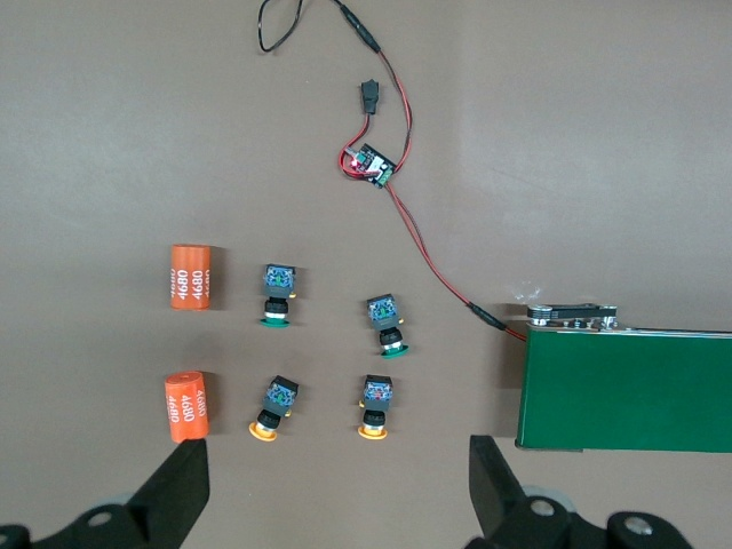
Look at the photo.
[request] If I drew a straight line from the yellow buttons located at [276, 403] to the spot at [48, 355], how long would it be? Tell me briefly.
[reply] Estimated: 312 millimeters.
[request] Please report the distance between the lens and the green buttons located at [276, 293]. Tell me briefly.
[reply] 552 millimeters or so.
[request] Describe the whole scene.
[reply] Several small items are laid out on a plain grey-brown surface, including two orange objects with white lettering and four small push-button-like parts, two with green rims and two with yellow. Red and black wires run from the top, past a small circuit board, towards a green box on the right. Two black gripper fingers reach in from the bottom edge.
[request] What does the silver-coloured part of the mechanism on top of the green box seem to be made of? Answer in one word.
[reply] Metal
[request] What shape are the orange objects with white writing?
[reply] Short cylinders
